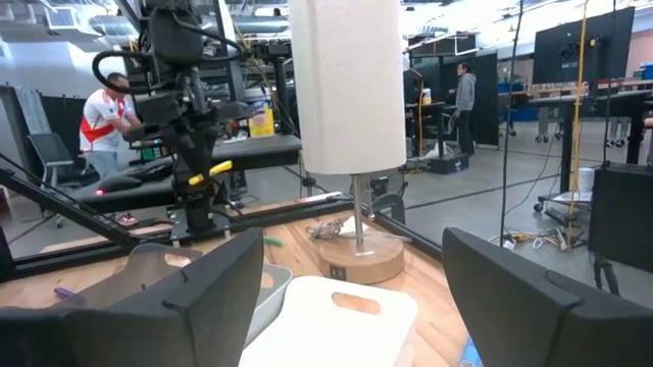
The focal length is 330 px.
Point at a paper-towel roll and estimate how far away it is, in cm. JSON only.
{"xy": [345, 32], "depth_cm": 38.8}
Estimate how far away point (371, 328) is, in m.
0.325
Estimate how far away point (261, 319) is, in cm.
32.4
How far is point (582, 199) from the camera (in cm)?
251.0
